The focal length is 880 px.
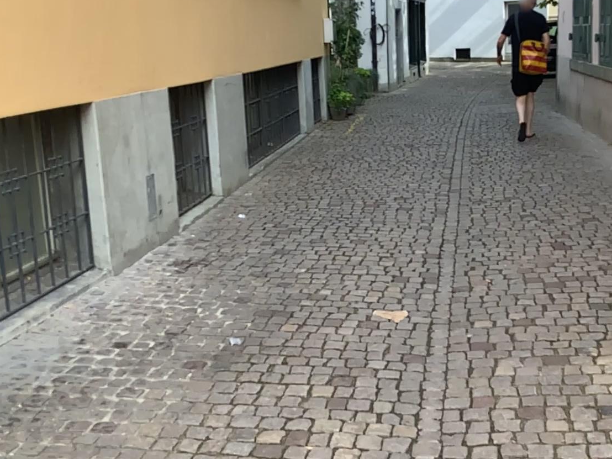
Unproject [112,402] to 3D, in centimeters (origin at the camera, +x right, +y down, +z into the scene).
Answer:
(-76, 69, 358)

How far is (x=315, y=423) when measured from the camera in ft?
10.9

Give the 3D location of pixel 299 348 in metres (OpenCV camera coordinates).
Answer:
(-0.03, 0.55, 4.09)

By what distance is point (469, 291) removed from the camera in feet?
15.8

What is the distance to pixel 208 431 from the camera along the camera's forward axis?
3307mm

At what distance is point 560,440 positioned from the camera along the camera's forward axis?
3061 mm

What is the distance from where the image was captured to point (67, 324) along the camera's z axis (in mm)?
4489

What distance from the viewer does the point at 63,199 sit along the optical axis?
494 centimetres

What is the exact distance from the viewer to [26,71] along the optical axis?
4.38 meters

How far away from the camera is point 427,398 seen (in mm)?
3499

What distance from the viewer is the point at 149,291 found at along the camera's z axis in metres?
4.99
